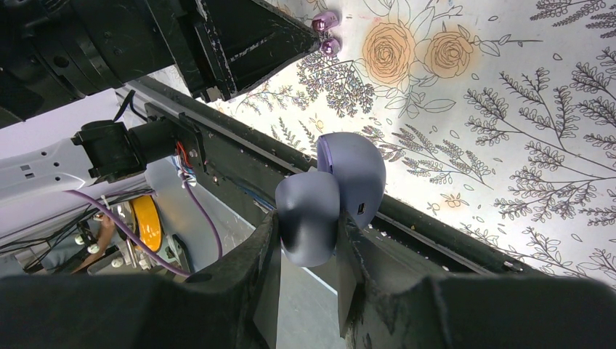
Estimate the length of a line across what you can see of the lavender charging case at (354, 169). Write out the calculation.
Actual size ≈ 4.0 cm
Edge pixels: (331, 133), (378, 207)
Size in pixels = √((378 - 331)² + (207 - 133)²) = 88 px
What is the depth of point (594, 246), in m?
0.168
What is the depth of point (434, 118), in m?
0.204
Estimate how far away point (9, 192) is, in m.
0.363
